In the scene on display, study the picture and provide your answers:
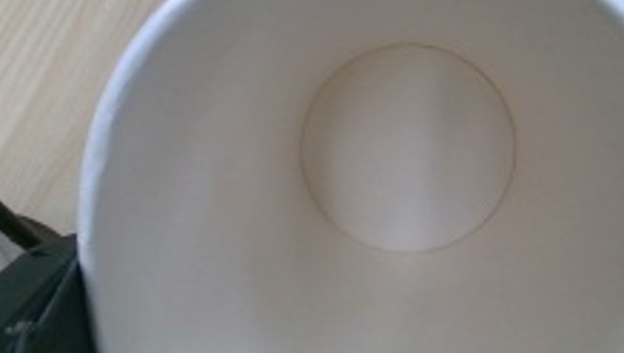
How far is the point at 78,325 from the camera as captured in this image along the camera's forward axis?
78 millimetres

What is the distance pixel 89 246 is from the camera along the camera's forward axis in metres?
0.078

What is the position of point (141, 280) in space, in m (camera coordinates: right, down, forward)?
(-0.024, 0.015, 0.086)

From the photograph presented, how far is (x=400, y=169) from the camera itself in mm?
131

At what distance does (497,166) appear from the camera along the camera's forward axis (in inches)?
4.94

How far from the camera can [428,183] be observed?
0.427 feet

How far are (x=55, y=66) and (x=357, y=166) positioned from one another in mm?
186

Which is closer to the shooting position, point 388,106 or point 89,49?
point 388,106

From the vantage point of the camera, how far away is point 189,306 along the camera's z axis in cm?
9.3

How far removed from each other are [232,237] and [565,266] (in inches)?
2.13

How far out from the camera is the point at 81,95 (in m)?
0.260

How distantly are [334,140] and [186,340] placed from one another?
5.6 centimetres

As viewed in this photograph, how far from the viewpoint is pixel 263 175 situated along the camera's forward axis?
0.114 m

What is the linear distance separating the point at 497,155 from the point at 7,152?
0.663 feet

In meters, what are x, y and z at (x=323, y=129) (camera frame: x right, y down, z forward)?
(0.002, -0.009, 0.129)

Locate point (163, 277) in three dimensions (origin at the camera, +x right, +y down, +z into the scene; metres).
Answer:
(-0.022, 0.015, 0.090)

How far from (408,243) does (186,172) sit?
6.0 centimetres

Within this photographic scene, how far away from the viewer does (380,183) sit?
13.2 cm

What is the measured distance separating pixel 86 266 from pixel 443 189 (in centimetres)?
7.7
